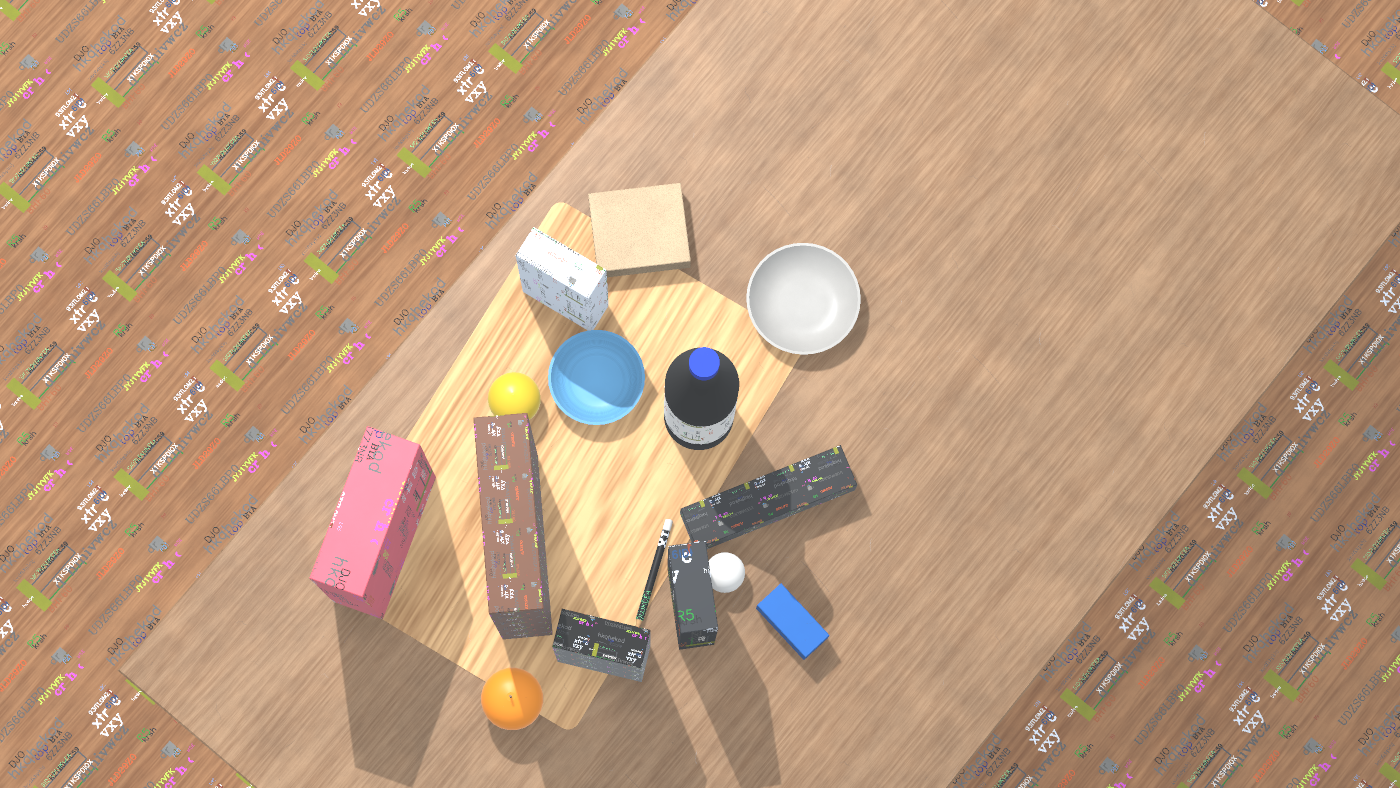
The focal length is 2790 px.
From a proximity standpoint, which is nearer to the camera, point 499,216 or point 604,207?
point 604,207

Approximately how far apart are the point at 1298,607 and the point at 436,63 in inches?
54.53

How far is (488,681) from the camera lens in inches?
114.97

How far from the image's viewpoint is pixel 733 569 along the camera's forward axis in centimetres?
295.0

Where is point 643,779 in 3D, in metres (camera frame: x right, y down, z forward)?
(-0.060, 0.408, 2.949)

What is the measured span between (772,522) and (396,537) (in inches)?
16.23

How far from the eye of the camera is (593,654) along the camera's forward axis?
2.797 m

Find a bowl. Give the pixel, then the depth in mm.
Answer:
(596, 377), 3021 mm

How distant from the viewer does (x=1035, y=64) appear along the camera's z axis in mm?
3099

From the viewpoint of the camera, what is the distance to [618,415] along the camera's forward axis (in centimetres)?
299.7

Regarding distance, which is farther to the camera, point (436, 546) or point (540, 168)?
point (540, 168)

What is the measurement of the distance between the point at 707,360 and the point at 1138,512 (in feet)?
1.870

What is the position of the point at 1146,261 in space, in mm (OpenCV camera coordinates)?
(490, -145, 3061)

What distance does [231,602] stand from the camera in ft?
9.760

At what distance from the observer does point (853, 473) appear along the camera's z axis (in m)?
3.012

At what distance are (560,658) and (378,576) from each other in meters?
0.222

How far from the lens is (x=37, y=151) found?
3.813 metres

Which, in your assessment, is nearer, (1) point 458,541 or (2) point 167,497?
(1) point 458,541
